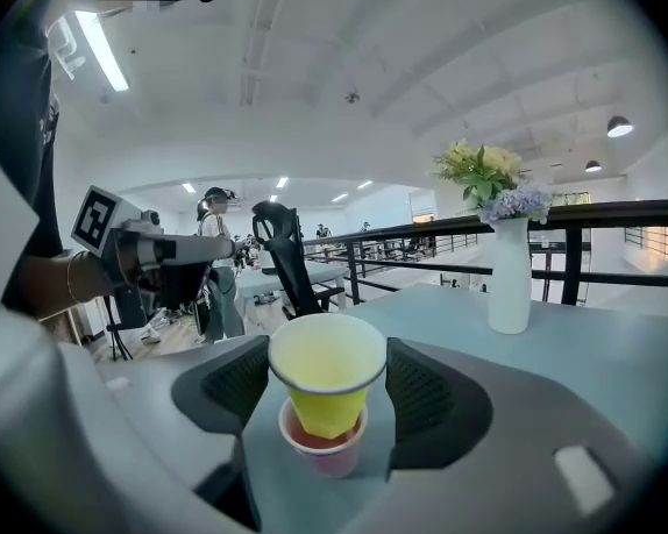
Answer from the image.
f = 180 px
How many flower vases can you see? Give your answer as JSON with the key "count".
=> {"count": 1}
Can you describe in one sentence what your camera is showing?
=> A gripper holds a cup above another cup at a light blue-green table, with a vase of flowers, a dark railing and a person in a cap in a bright white indoor space beyond.
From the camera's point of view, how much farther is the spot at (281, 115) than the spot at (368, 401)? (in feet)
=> 6.8
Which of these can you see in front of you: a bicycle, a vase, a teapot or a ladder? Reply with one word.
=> Vase
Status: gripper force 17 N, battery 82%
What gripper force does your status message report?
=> The reported gripper force is 17 N.
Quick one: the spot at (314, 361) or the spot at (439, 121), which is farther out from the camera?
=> spot at (439, 121)
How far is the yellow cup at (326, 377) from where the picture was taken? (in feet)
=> 0.3
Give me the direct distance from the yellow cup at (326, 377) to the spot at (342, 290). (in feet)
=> 3.9
